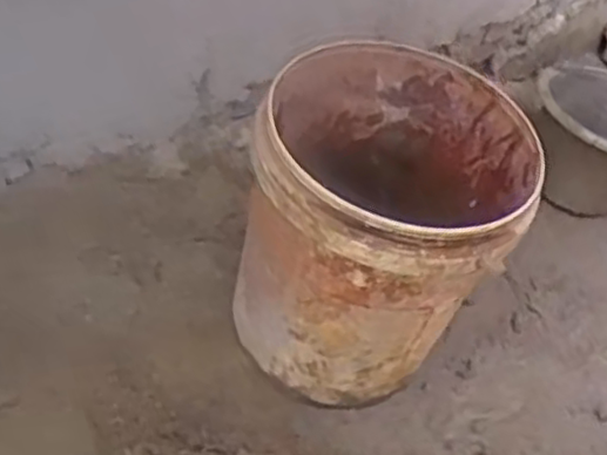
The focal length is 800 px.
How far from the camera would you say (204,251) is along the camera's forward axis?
45.14 inches

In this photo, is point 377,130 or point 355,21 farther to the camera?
point 355,21

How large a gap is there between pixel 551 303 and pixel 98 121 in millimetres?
711

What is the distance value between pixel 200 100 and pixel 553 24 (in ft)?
2.447

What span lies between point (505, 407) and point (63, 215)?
0.646 meters

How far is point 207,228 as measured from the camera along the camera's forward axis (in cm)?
116.4

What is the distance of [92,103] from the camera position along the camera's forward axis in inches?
40.37

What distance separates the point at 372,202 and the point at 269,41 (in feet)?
0.905

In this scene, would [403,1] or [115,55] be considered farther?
[403,1]

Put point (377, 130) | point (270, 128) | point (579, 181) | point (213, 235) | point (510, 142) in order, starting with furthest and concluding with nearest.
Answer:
point (579, 181)
point (213, 235)
point (377, 130)
point (510, 142)
point (270, 128)

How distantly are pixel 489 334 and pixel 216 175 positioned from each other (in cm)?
45.7

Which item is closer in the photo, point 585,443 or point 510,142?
point 510,142

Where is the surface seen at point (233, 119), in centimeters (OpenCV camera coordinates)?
(-10.3, -15.9, 116.1)

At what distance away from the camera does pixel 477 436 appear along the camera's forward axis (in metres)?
1.029

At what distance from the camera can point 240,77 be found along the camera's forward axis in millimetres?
1126

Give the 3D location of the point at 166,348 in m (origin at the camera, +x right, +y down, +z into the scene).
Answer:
(-0.177, 0.157, 1.020)

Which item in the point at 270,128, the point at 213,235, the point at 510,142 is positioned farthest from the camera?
the point at 213,235

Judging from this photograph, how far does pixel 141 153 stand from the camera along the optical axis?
1.109 meters

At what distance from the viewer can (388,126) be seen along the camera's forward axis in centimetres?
102.1

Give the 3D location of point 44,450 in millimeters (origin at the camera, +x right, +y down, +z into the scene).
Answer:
(-263, 227, 794)

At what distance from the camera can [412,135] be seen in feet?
3.350

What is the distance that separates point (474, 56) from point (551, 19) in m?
0.171

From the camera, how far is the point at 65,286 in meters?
1.024
